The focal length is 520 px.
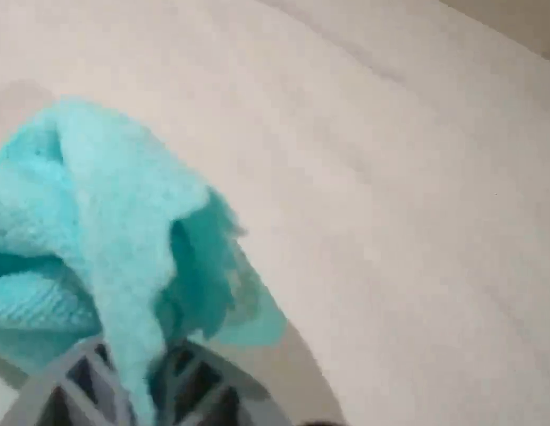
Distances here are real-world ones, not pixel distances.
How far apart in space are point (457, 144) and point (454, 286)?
0.16 m

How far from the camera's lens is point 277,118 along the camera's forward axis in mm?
300

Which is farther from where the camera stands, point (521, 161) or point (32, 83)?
point (521, 161)

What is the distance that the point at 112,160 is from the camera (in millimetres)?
111

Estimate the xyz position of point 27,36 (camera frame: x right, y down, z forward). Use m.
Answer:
(-0.127, -0.094, 0.246)

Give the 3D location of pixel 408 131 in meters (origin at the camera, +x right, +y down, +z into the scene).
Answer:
(0.093, -0.056, 0.370)

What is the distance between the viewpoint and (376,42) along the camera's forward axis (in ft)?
1.59

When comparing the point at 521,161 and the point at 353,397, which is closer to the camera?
the point at 353,397

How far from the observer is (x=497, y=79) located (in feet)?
1.90

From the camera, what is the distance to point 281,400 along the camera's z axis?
0.17 metres

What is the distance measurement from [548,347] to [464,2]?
855 millimetres

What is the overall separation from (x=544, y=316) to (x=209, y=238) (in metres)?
0.24

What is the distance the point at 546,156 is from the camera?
1.531ft

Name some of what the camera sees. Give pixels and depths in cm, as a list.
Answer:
- cloth (63, 233): 10.6 cm
- counter (362, 87): 39.0 cm

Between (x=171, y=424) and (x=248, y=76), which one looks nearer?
(x=171, y=424)

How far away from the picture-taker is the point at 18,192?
4.31 inches

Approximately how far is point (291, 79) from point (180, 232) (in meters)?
0.26

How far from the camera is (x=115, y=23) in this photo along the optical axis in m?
0.30
